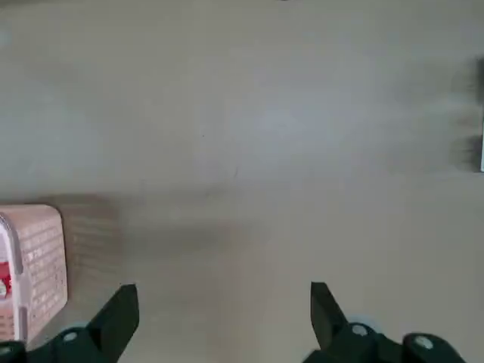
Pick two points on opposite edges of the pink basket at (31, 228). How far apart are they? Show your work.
Physical size ≈ 23.1 cm
Opposite edges: (33, 205), (33, 336)
Size in pixels = 336 - 205 = 131 px
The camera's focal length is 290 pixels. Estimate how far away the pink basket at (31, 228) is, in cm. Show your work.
Distance from the camera = focal length * physical size / size in pixels = 290 * 23.1 / 131 = 51.1 cm
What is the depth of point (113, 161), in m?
0.600
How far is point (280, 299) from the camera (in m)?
0.627
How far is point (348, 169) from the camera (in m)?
0.595
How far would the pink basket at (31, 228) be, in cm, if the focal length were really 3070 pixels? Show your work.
Distance from the camera = focal length * physical size / size in pixels = 3070 * 23.1 / 131 = 541.4 cm
